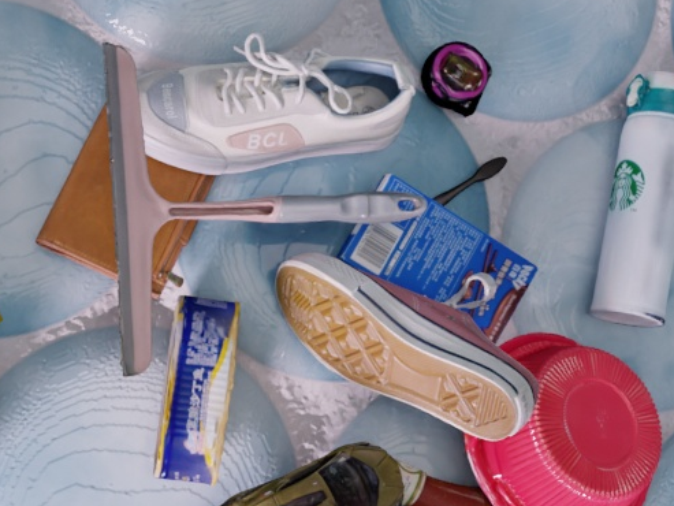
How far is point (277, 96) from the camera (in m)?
0.958
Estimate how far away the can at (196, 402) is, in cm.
99.0
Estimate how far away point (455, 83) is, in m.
1.069
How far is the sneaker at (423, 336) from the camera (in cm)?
102.1
